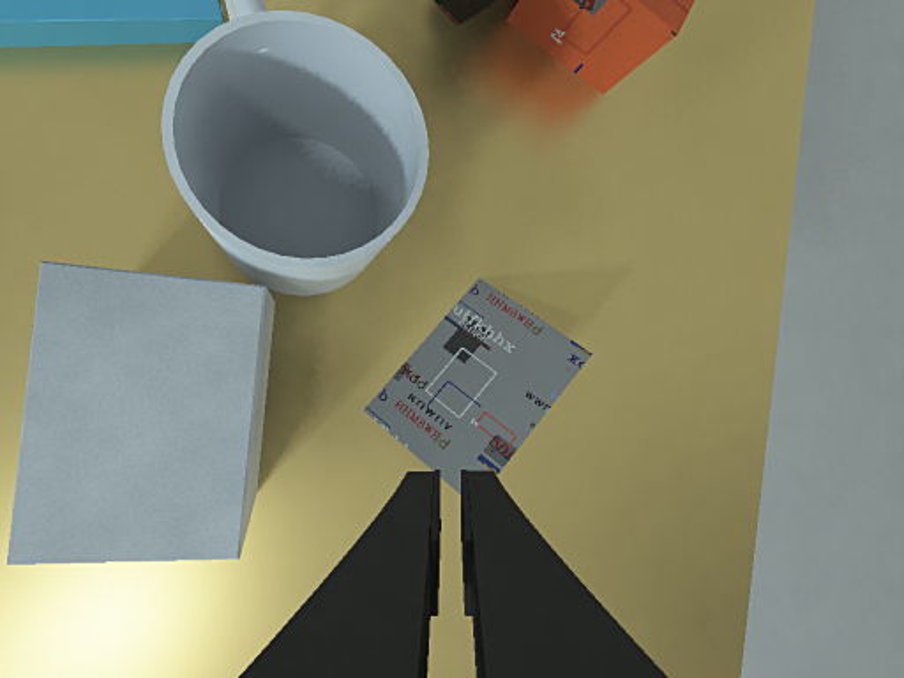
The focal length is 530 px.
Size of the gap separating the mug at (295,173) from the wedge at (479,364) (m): 0.05
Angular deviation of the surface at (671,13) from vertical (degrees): 89
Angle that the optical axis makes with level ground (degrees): 74
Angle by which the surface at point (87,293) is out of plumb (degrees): 90
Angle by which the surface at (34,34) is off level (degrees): 90
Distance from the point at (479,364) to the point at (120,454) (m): 0.16
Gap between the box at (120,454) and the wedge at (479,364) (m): 0.05
